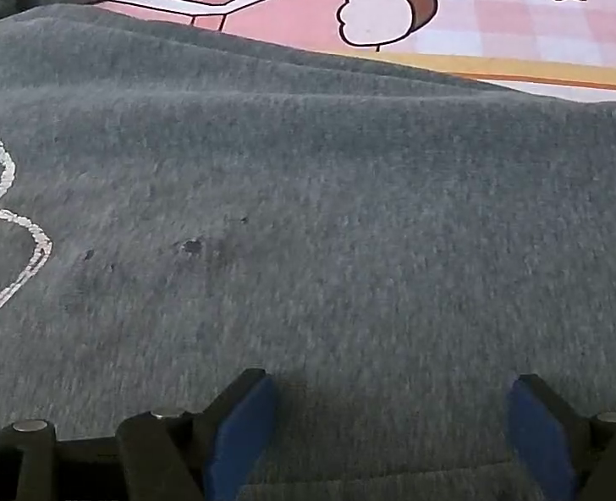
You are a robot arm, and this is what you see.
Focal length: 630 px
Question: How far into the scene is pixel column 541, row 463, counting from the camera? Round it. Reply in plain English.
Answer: The depth is 10 cm.

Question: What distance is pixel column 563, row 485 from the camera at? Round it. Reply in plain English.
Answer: I'd say 9 cm.

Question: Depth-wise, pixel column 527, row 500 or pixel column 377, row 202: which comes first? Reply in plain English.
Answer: The closer one is pixel column 527, row 500.

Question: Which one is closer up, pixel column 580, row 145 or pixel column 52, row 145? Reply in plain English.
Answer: That's pixel column 580, row 145.

